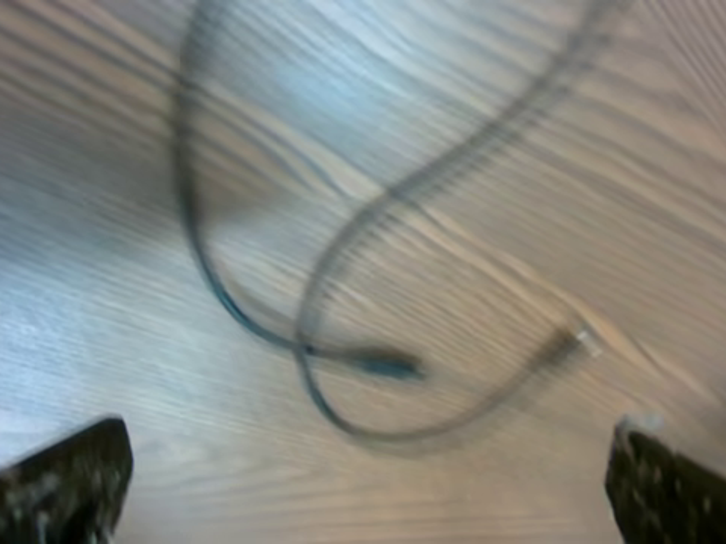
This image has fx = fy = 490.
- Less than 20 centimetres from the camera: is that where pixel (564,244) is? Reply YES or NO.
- NO.
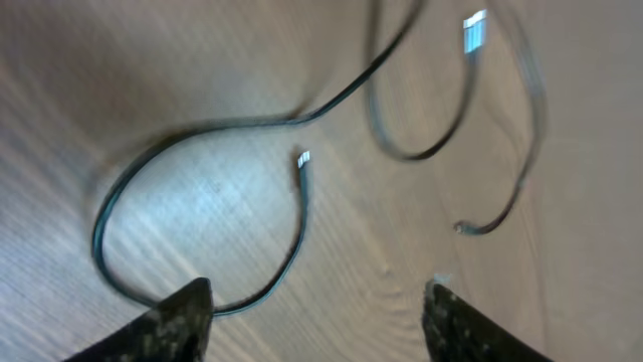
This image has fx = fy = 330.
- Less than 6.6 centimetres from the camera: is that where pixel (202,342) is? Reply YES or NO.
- NO.
